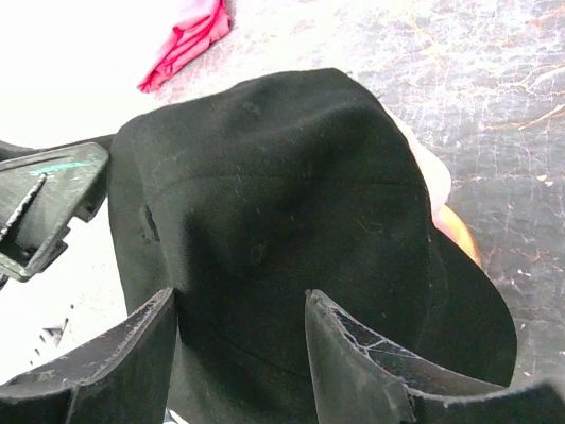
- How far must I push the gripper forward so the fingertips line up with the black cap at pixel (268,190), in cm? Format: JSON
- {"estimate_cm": 3.3}
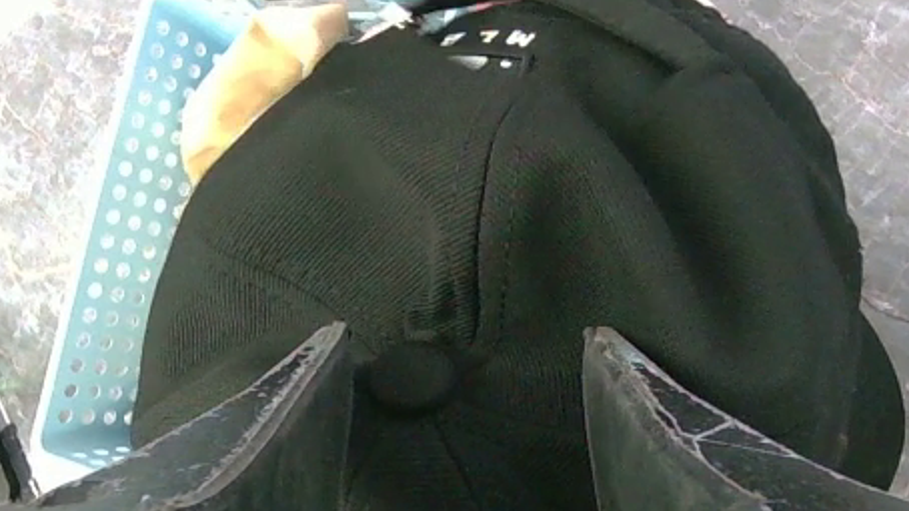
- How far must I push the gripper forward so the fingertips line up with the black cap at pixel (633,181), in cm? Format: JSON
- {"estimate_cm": 2.6}
